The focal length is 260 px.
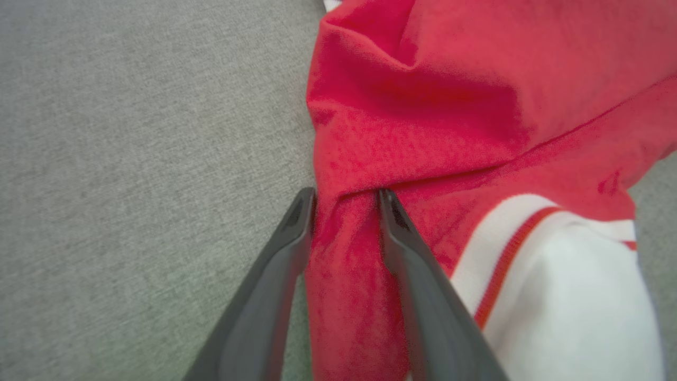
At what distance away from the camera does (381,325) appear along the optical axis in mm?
85

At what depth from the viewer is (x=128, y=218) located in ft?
0.31

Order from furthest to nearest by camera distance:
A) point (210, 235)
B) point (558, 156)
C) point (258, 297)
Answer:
point (558, 156), point (210, 235), point (258, 297)

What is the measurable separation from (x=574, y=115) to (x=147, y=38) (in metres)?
0.22

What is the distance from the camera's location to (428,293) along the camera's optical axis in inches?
2.57

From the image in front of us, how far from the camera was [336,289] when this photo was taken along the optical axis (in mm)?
88

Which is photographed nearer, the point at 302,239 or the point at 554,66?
the point at 302,239

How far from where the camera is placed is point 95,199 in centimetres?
9.5

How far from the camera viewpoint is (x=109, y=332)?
3.08 inches

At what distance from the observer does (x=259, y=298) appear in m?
0.06

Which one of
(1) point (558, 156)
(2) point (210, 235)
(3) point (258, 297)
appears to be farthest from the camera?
(1) point (558, 156)

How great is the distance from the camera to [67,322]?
7.8cm

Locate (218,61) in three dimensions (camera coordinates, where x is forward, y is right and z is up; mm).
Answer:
(131, -61, 62)

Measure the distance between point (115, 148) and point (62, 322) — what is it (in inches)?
2.57

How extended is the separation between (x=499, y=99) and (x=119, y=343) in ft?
0.50

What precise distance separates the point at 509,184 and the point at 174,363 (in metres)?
0.14

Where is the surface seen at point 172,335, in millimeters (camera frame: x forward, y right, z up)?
(80, -52, -49)

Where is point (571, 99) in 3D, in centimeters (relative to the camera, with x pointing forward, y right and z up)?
(10.7, 10.1, 3.5)

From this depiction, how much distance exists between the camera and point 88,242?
3.48 inches

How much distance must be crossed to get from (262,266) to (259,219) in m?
0.03

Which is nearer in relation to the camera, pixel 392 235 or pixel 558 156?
pixel 392 235

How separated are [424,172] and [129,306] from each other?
112 millimetres

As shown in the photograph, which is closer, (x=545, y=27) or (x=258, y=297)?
(x=258, y=297)
